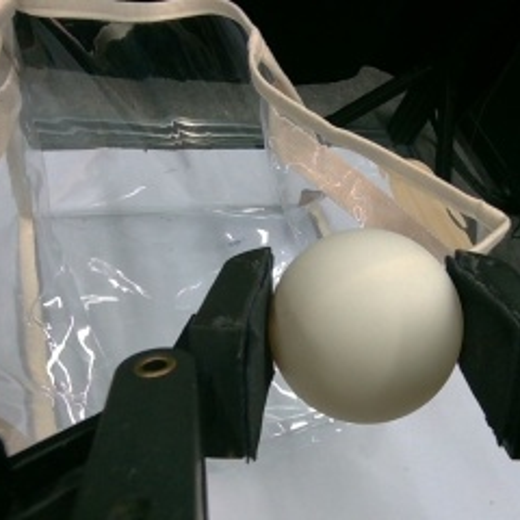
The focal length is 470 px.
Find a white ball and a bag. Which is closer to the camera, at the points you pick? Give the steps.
White ball: at (365, 308), depth ≈ 8.3 cm
Bag: at (141, 159), depth ≈ 41.9 cm
Depths: 8.3 < 41.9
Answer: white ball
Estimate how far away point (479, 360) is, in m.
0.085
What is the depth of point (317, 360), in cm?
8.4
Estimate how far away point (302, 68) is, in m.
1.352
